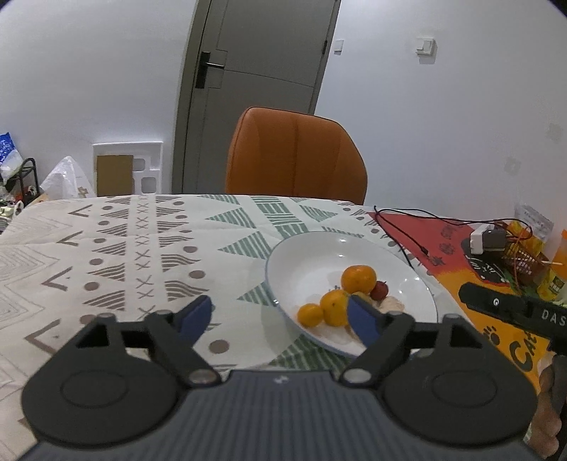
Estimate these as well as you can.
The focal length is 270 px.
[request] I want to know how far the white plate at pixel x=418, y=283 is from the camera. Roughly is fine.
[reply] about 31cm
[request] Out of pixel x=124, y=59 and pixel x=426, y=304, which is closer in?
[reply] pixel x=426, y=304
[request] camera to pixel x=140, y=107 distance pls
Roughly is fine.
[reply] about 126cm
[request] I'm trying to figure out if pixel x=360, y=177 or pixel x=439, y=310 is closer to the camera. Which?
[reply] pixel x=439, y=310
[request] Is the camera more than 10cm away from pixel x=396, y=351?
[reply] no
